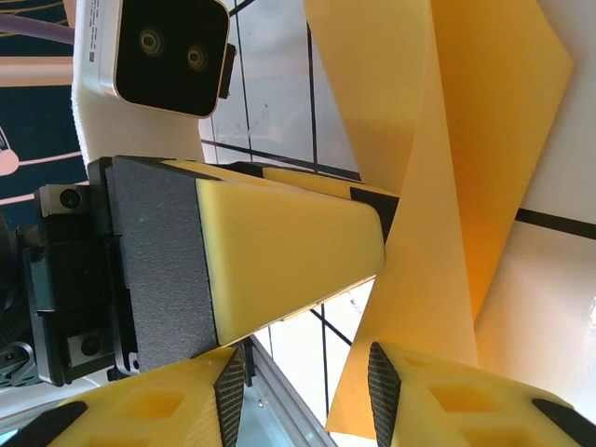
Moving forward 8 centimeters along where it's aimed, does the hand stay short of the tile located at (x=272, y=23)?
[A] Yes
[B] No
A
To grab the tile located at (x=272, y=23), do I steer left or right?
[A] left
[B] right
A
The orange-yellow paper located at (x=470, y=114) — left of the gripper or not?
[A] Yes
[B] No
B
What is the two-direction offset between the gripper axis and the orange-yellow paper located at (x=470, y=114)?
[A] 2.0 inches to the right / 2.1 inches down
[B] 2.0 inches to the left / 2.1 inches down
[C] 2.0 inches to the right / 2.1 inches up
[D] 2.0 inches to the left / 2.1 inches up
C
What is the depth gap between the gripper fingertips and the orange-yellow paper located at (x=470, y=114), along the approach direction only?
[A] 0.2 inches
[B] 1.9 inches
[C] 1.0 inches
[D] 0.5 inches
B
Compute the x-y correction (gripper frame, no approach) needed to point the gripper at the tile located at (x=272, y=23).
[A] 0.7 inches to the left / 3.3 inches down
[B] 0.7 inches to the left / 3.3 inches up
B
